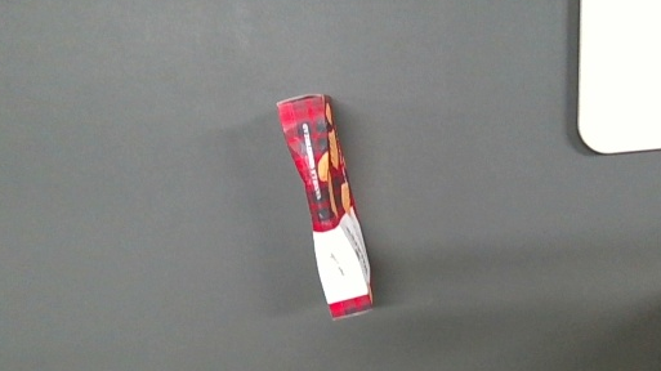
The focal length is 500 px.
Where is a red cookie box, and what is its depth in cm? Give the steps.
Position in the image: (329, 209)
Opposite edges: (301, 97), (354, 313)
Size in pixels = √((354 − 301)² + (313 − 97)²) = 222 px
Physical size ≈ 22.4 cm
Distance = focal length × physical size ÷ size in pixels = 500 × 22.4 ÷ 222 = 50.5 cm
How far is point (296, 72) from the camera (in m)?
0.53
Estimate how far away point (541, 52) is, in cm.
52.6
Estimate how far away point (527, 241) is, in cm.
57.9
